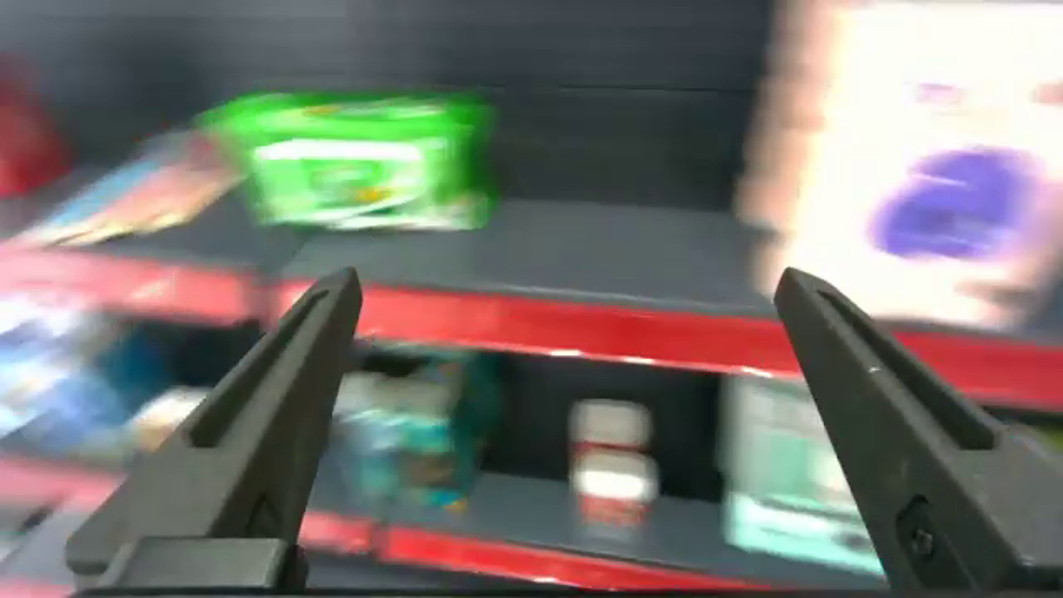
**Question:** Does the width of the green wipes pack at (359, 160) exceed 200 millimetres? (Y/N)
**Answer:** N.

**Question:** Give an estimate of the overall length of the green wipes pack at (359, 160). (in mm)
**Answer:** 200 millimetres.

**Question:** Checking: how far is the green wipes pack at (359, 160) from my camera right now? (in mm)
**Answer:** 425 millimetres.

